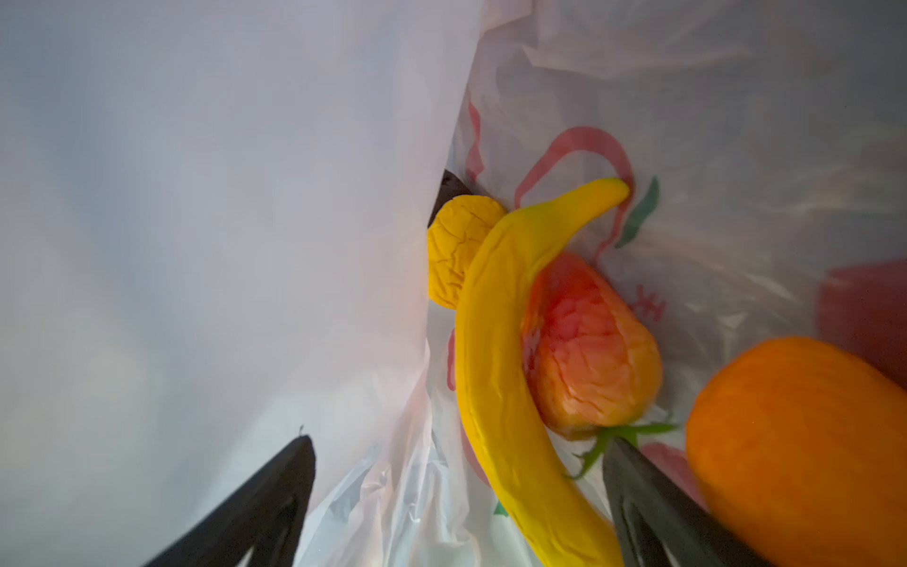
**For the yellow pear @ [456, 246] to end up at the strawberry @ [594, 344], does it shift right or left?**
Right

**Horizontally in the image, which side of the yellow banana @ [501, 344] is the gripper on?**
Left

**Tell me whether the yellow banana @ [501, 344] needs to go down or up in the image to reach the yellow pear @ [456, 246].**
Up

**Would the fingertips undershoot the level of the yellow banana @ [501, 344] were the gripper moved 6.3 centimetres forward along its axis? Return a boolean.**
False

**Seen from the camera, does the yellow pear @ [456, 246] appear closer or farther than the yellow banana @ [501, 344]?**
Farther

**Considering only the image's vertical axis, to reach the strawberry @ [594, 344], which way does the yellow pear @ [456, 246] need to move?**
Down

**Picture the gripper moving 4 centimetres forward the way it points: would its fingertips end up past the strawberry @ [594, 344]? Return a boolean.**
True

